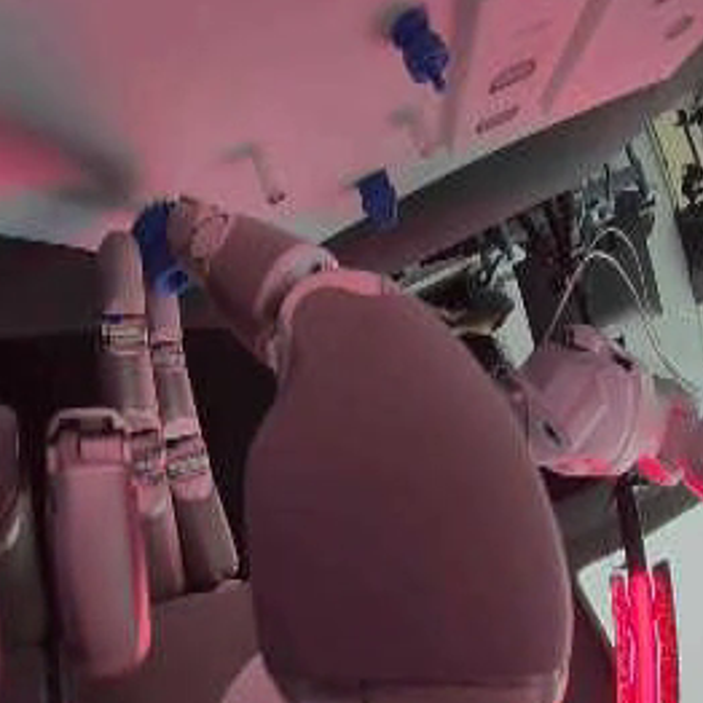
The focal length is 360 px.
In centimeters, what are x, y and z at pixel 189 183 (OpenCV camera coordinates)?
(-6.6, -5.9, 14.0)

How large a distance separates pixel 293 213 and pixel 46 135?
159 millimetres

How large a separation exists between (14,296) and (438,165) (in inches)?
10.80

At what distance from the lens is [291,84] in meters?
0.117

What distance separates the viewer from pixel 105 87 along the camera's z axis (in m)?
0.075

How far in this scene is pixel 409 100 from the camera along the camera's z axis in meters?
0.162

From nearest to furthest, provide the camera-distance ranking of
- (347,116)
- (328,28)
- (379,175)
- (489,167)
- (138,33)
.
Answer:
(138,33) → (328,28) → (347,116) → (379,175) → (489,167)

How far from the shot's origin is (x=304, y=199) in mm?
213

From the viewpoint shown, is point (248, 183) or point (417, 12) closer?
point (417, 12)

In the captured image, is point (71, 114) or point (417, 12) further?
point (417, 12)

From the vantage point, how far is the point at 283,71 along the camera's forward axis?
0.358ft

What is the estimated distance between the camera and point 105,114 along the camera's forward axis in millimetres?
83

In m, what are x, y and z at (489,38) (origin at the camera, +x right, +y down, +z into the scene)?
(0.062, -0.099, 0.128)

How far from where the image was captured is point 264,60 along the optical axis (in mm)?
100

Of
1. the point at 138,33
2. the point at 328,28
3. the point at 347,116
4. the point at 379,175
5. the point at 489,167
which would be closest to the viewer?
the point at 138,33

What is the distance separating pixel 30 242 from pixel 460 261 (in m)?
1.646

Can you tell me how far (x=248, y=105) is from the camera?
0.116 m

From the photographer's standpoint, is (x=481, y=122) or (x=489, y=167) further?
(x=489, y=167)

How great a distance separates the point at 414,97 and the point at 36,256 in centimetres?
18.2

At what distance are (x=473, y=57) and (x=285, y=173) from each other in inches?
3.86

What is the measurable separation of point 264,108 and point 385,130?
78 millimetres

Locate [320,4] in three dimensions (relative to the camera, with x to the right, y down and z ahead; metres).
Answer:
(-0.003, -0.081, 0.090)

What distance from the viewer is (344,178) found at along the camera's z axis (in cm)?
21.4
